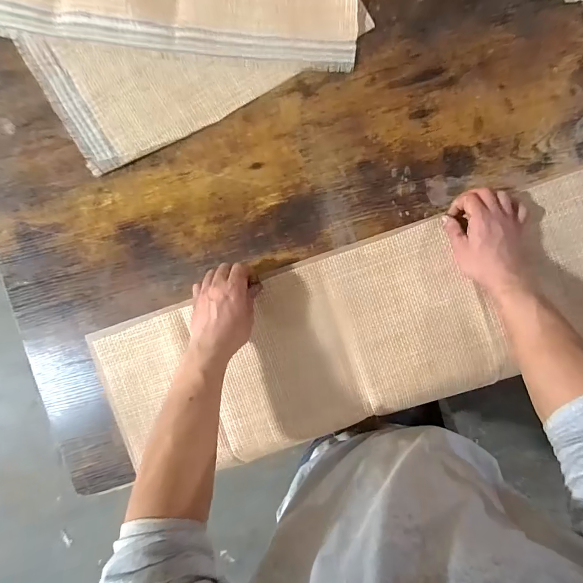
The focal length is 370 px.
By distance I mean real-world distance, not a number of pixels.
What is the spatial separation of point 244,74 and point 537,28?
42.7 centimetres

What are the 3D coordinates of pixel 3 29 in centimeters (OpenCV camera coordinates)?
(-38.9, -35.4, 63.8)

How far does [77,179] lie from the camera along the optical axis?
622mm

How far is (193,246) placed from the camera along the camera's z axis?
0.592 meters

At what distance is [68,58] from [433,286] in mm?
613

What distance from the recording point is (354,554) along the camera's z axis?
0.269m

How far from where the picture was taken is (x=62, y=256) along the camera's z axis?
624mm

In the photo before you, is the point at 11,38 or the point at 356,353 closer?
the point at 356,353

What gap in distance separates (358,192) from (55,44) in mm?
473

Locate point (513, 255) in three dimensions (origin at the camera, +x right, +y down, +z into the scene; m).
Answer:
(0.287, -0.044, 0.449)

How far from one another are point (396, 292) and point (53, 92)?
0.570 m

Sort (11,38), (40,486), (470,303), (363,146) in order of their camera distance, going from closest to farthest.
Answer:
(470,303)
(363,146)
(11,38)
(40,486)

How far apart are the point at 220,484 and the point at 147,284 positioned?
1036 millimetres

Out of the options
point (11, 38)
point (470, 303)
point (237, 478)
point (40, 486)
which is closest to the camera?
point (470, 303)

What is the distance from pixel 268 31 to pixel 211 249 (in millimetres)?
322

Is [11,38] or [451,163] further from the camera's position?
[11,38]

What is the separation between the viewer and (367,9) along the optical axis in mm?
579

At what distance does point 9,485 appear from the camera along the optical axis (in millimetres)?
1596

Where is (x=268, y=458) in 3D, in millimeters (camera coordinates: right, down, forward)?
(-84, 650, 1372)

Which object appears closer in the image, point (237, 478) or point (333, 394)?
point (333, 394)

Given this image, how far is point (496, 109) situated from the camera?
546mm

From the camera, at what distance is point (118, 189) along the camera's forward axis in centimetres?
62.3

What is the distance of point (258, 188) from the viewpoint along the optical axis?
1.917 ft
